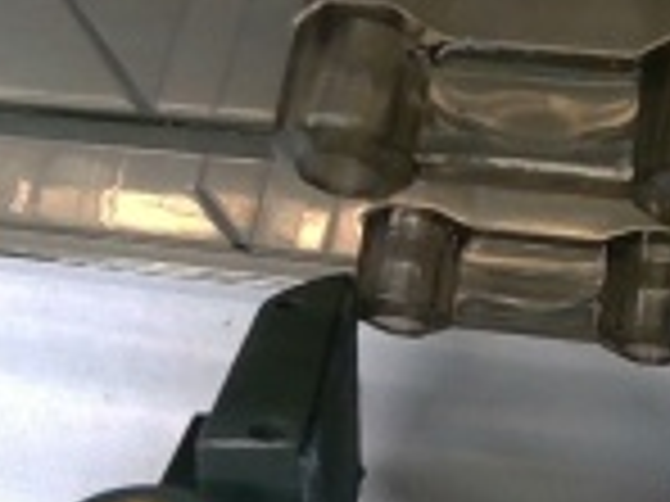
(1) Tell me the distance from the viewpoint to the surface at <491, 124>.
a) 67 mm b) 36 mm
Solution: a)
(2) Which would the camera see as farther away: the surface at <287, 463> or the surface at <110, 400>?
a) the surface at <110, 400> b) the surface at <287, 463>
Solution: a)
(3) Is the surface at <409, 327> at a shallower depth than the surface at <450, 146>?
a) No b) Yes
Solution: a)
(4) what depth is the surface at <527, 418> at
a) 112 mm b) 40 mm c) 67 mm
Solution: a)
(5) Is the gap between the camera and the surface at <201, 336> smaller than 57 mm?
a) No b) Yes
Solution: a)
